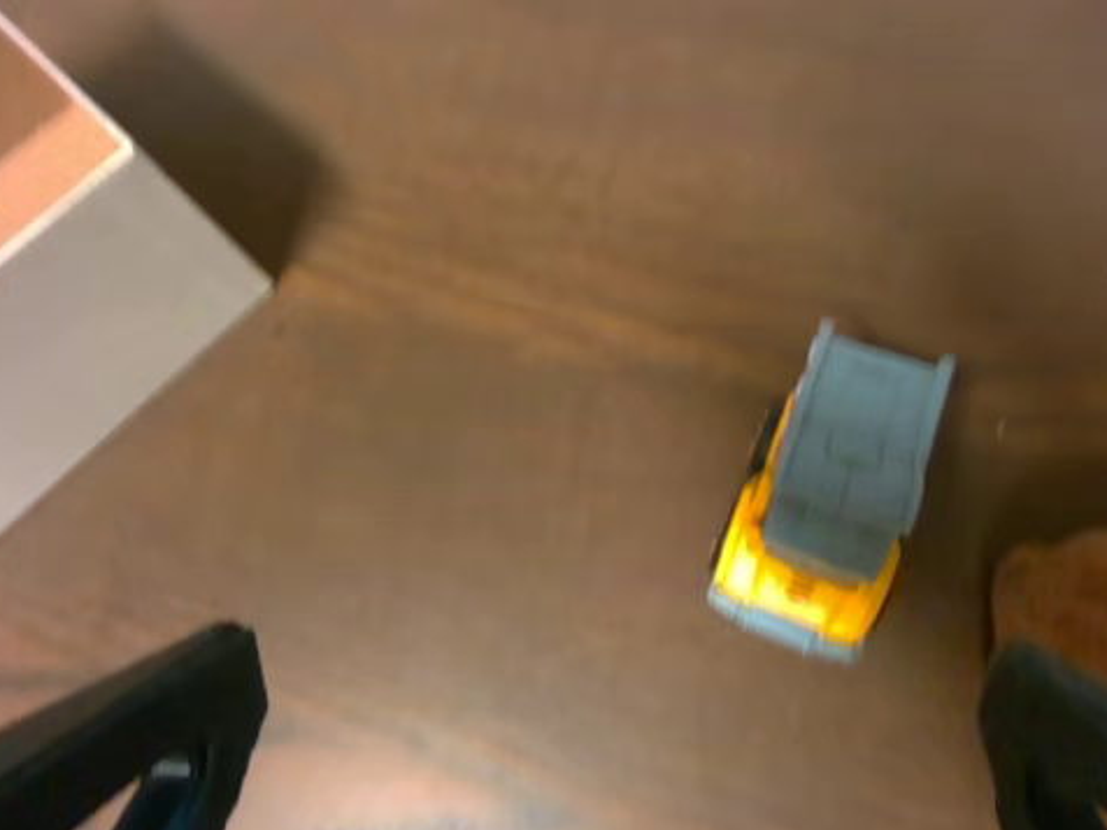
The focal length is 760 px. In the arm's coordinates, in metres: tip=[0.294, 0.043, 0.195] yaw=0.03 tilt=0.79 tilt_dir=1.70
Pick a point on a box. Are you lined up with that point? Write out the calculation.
Box: at (61, 280)
Where the gripper would land if lowered straight down: (666, 697)
Gap right in the image ≈ -0.218 m
Gap up in the image ≈ 0.144 m
Image right, in the arm's axes = (cos(yaw), sin(yaw)) = (cos(0.03), sin(0.03)) = (1.000, 0.030)
Image up, in the arm's axes = (-sin(yaw), cos(yaw)) = (-0.030, 1.000)
Move = gap right · image right + gap up · image up = -0.218 · (1.000, 0.030) + 0.144 · (-0.030, 1.000) = (-0.222, 0.137) m
New position = tip + move = (0.294, 0.043) + (-0.222, 0.137) = (0.072, 0.180) m
Distance to move = √((-0.222)² + 0.137²) = 0.261 m
Lined up (within 0.02 m)? 0.261 ≥ 0.02, so no
